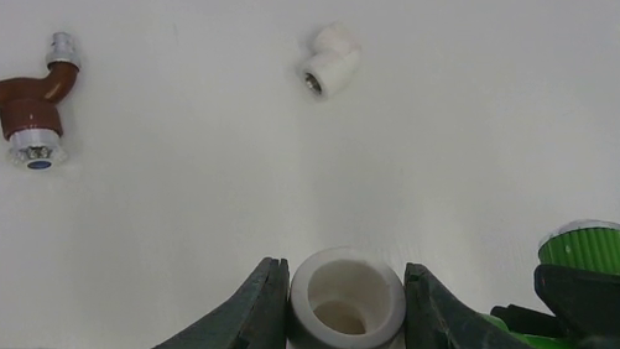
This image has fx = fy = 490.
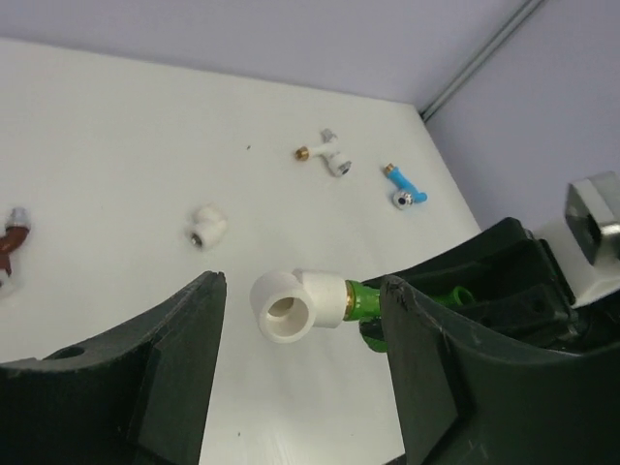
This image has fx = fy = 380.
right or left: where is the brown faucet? left
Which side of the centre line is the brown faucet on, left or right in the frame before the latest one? left
